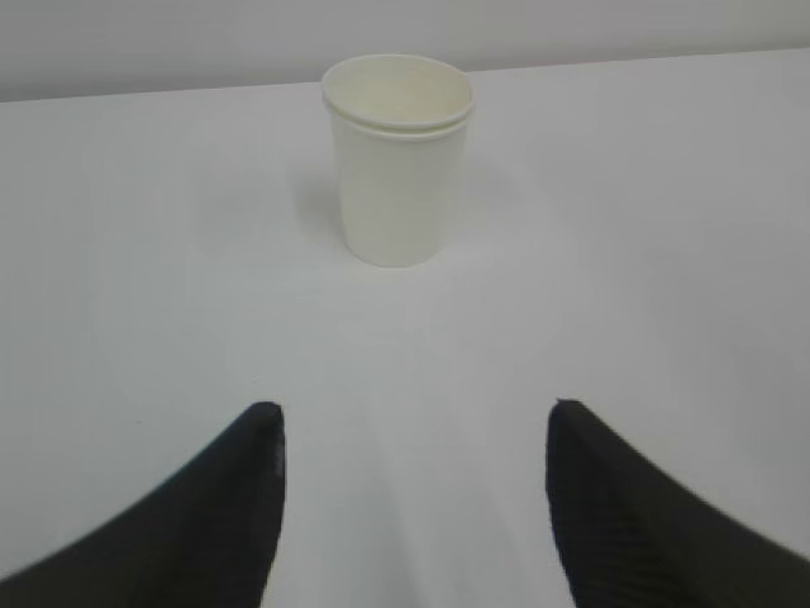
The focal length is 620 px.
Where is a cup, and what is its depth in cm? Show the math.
Position in the image: (400, 108)
Edges: (392, 54), (423, 261)
Size in the image = √((423 - 392)² + (261 - 54)²) = 209 px
Actual size ≈ 10.5 cm
Depth = focal length × actual size / size in the image = 620 × 10.5 / 209 = 31.1 cm
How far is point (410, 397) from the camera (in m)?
0.261
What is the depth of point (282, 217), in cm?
35.2
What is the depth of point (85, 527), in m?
0.212
